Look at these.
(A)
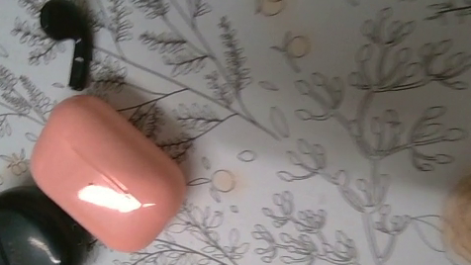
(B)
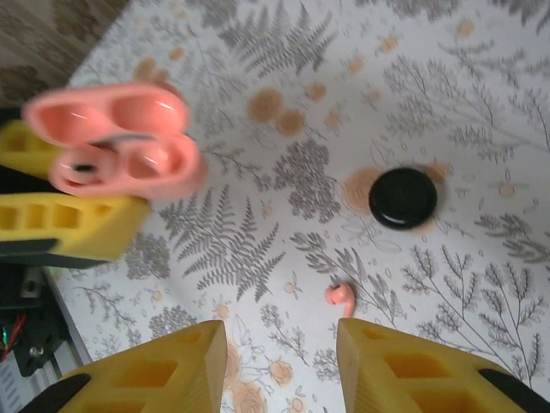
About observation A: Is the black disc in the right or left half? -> left
